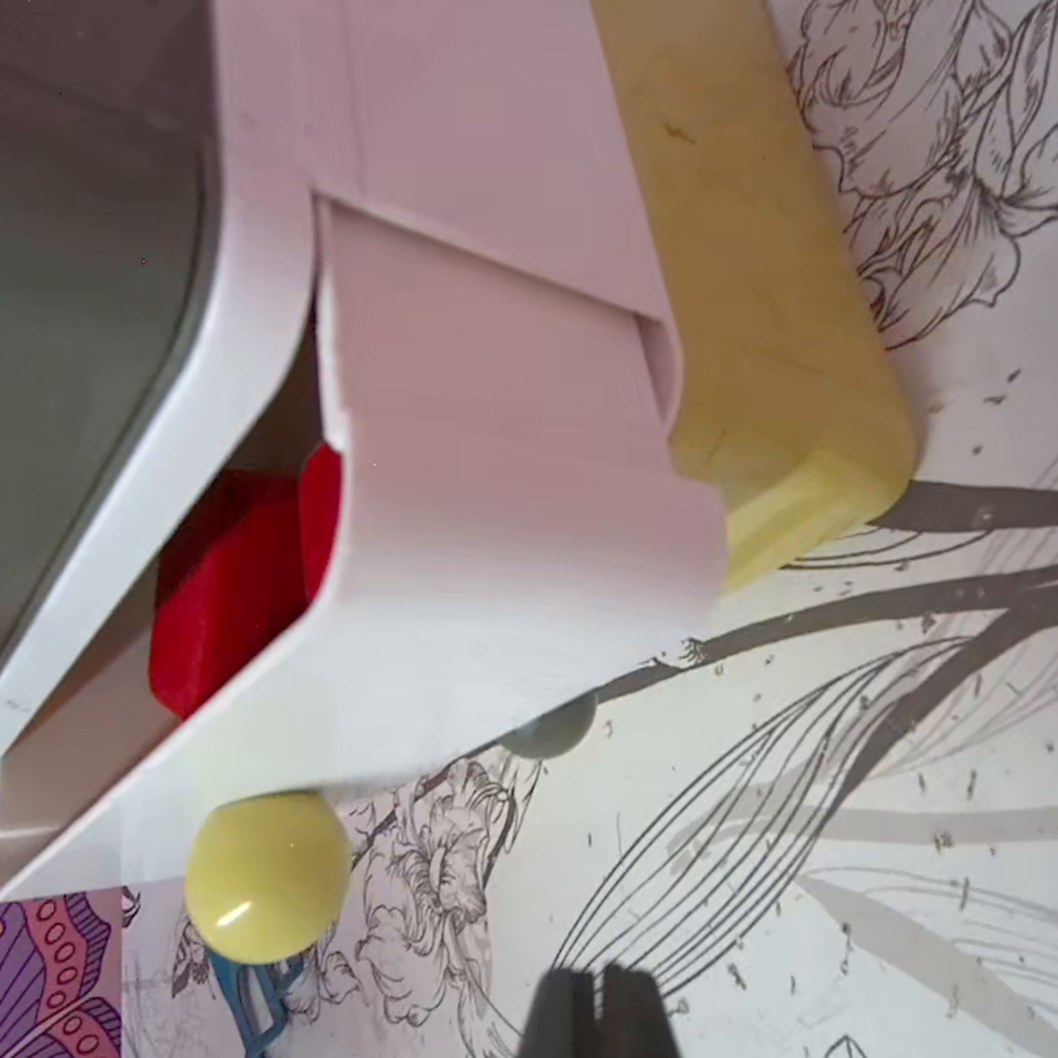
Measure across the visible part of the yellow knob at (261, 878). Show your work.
True size ≈ 2.8 cm
Endpoints: (186, 878), (348, 878)
Size in the image = 348 - 186 = 162 px
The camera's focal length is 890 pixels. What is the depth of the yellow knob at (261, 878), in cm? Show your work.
Distance from the camera = focal length · true size / size in the image = 890 · 2.8 / 162 = 15.4 cm
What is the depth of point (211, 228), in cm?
9.2
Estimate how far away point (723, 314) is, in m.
0.15
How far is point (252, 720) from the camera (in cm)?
12.0
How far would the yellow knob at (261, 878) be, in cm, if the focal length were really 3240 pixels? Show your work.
Distance from the camera = focal length · true size / size in the image = 3240 · 2.8 / 162 = 56.0 cm
